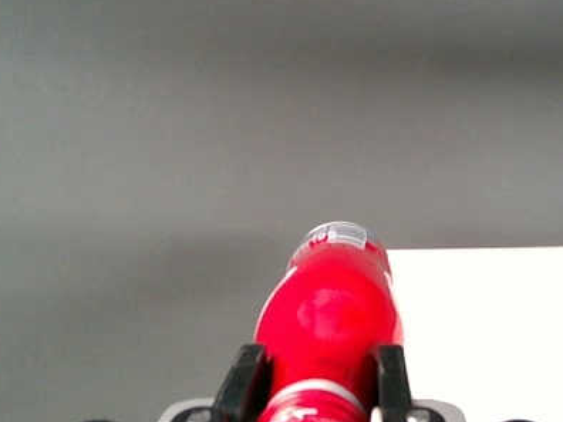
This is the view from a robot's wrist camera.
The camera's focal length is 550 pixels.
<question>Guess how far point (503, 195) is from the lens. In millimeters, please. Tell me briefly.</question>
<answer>450 mm.</answer>
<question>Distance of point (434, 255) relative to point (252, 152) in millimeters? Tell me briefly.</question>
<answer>Roughly 174 mm.</answer>
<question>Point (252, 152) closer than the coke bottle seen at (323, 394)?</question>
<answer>no</answer>
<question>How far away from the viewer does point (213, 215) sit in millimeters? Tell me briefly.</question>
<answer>455 mm or so.</answer>
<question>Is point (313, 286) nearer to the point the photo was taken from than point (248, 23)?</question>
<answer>yes</answer>
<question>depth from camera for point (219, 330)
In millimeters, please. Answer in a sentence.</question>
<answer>That's 469 mm.</answer>
